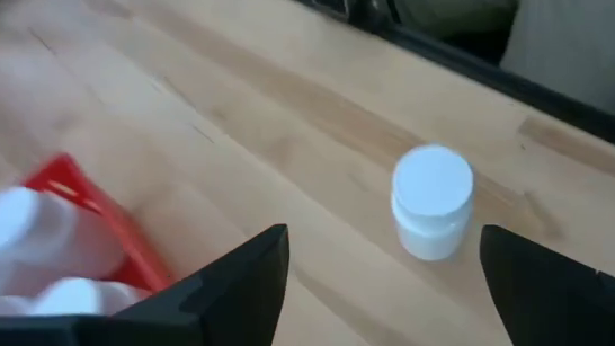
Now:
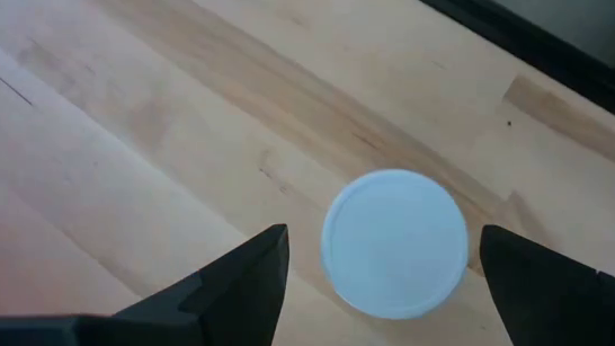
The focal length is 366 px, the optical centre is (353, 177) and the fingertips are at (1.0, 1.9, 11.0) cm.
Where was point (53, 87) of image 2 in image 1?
[223, 131]
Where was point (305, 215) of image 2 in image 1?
[380, 205]
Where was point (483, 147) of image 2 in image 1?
[503, 162]
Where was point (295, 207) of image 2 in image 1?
[374, 200]
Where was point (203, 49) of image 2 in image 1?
[315, 107]
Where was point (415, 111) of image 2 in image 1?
[454, 139]
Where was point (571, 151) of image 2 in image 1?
[571, 165]
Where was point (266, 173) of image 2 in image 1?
[354, 179]
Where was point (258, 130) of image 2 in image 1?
[349, 154]
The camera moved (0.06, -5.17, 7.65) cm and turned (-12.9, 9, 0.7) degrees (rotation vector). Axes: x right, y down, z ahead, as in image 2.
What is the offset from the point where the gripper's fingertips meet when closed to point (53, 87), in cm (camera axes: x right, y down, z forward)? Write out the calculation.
Match in image 1: (223, 131)
Lens distortion: small
Corrected for the turn = (223, 131) rotated by (12.9, -9, -0.7) degrees = (142, 38)
Parallax in x = 142 - 53 = 89 px
Pixels from centre = 142 - 353 = -211 px
Depth = (focal length * move right - pixels from centre * move ahead) / parallax = (366 * 0.06 - (-211) * 7.65) / 89 = (21.96 - (-1614.15)) / 89 = 1636.11 / 89 = 18.4 cm
Right of the camera ~ -15.3 cm
Down from the camera ~ -4.6 cm
From the fingertips = (right, down, depth) - fingertips = (-15.3, -4.6, 18.4) - (1.0, 1.9, 11.0) = (-16.3, -6.5, 7.4) cm
Would the fingertips close on that exact spot? no
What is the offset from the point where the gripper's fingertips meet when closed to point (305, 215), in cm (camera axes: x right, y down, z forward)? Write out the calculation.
Match in image 1: (380, 205)
Lens distortion: small
Corrected for the turn = (380, 205) rotated by (12.9, -9, -0.7) degrees = (322, 122)
Parallax in y = 122 - 215 = -93 px
Pixels from centre = 122 - 177 = -55 px
Depth = (focal length * move down - pixels from centre * move ahead) / parallax = (366 * (-5.17) - (-55) * 7.65) / (-93) = (-1892.22 - (-420.75)) / (-93) = -1471.47 / (-93) = 15.8 cm
Right of the camera = (x - centre x) * depth / focal length = (305 - 353) * 15.8 / 366 = -2.1 cm
Down from the camera = (y - centre y) * depth / focal length = (215 - 177) * 15.8 / 366 = 1.6 cm
From the fingertips = (right, down, depth) - fingertips = (-2.1, 1.6, 15.8) - (1.0, 1.9, 11.0) = (-3.1, -0.3, 4.8) cm
Would the fingertips close on that exact spot? no
